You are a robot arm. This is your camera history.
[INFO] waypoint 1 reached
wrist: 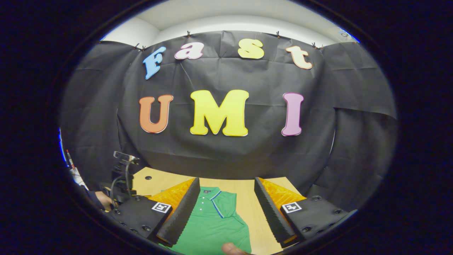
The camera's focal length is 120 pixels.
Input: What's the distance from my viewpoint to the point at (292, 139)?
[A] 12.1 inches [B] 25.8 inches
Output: [B] 25.8 inches
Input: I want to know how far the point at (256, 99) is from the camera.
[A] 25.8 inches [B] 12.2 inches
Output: [A] 25.8 inches
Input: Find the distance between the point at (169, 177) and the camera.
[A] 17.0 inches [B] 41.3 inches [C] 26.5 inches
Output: [C] 26.5 inches
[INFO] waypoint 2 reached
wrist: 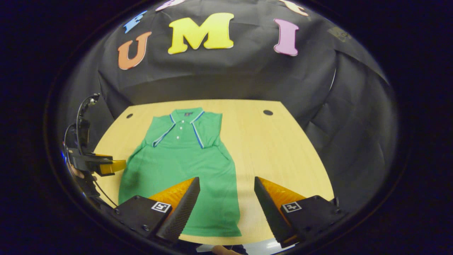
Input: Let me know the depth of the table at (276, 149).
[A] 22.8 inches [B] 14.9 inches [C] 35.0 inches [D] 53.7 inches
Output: [B] 14.9 inches
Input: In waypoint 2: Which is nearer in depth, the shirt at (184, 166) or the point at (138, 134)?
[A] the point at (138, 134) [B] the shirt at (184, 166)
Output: [B] the shirt at (184, 166)
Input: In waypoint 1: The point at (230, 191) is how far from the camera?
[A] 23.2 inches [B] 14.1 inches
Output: [A] 23.2 inches
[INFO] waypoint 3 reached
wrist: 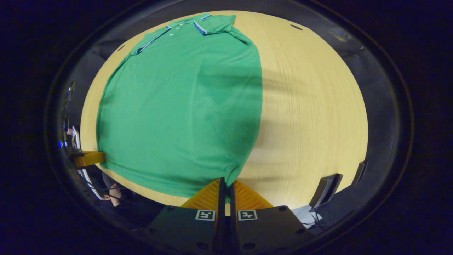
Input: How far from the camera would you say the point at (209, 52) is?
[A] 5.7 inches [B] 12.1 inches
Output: [A] 5.7 inches
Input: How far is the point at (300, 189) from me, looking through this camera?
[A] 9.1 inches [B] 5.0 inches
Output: [B] 5.0 inches
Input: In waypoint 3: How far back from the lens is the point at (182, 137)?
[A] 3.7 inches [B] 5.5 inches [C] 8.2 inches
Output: [B] 5.5 inches
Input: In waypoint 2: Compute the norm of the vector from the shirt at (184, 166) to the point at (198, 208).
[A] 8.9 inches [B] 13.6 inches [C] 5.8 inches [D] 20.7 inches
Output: [C] 5.8 inches
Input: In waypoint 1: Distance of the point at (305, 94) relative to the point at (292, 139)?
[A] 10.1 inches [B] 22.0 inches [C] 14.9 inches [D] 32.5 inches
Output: [C] 14.9 inches
